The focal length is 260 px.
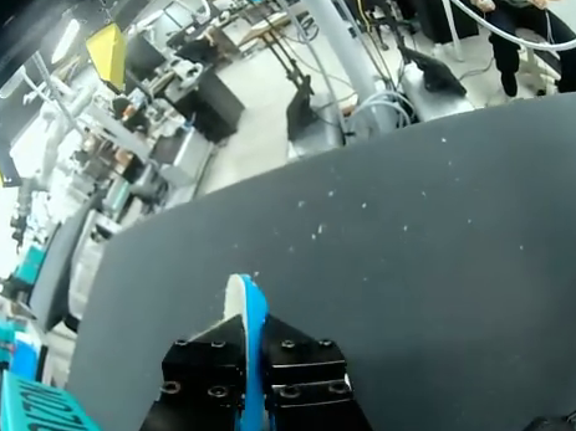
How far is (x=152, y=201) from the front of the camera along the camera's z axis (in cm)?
212.0

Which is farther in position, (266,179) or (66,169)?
(66,169)

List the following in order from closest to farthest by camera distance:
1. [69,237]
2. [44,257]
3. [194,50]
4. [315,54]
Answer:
[315,54] → [69,237] → [44,257] → [194,50]

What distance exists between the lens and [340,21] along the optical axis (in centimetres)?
70.0

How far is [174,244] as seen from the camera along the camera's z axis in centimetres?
35.1

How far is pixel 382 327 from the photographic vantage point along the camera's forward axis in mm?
161

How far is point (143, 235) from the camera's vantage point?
0.431 metres

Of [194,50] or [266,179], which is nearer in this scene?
[266,179]

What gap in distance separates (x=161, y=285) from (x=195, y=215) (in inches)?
4.37

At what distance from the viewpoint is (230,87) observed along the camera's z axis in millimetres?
2989

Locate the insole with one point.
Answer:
[243,299]

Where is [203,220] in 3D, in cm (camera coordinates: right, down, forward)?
(-11.3, 0.6, 34.1)

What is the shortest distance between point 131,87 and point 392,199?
235.7 cm

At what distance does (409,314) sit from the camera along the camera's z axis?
0.156 metres

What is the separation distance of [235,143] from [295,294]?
2000 millimetres

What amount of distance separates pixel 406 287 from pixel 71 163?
3954 mm

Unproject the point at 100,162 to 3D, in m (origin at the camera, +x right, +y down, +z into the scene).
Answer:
(-2.630, -0.800, 2.994)

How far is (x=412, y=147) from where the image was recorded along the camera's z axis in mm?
226
